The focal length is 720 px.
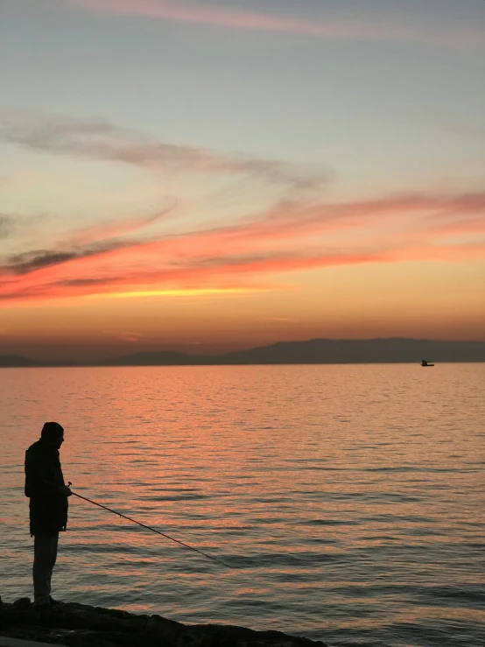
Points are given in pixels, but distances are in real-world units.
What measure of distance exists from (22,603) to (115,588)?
4.65m

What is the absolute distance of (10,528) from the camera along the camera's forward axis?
2020 centimetres

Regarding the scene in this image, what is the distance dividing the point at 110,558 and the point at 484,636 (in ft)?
29.3

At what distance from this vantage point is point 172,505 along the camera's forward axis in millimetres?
24094

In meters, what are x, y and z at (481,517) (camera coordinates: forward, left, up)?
(21.69, -7.17, -5.82)

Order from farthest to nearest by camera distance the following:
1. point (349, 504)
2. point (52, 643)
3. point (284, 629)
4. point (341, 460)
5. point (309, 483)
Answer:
point (341, 460)
point (309, 483)
point (349, 504)
point (284, 629)
point (52, 643)

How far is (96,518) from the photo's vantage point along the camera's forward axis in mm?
22094

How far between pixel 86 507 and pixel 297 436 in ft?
84.1

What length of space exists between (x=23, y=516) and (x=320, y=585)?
1087 cm

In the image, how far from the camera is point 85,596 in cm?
1435

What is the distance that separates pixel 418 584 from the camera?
14.8 m

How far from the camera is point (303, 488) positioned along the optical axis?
27.5 metres

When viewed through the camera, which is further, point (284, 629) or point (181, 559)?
point (181, 559)

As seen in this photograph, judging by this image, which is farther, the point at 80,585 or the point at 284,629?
the point at 80,585

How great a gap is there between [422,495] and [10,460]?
2039 cm

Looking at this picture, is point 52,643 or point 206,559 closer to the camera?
point 52,643

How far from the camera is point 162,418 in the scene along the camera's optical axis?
227 feet

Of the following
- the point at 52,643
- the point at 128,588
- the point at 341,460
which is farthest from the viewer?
the point at 341,460

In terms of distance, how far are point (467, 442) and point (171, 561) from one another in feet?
103

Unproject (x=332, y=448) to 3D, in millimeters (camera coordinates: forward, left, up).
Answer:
(41031, -5086, -7096)

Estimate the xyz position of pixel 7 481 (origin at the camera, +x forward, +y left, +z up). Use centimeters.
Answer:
(2891, 939, -629)

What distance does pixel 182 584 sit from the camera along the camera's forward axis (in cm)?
1514

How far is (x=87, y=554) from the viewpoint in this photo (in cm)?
1766
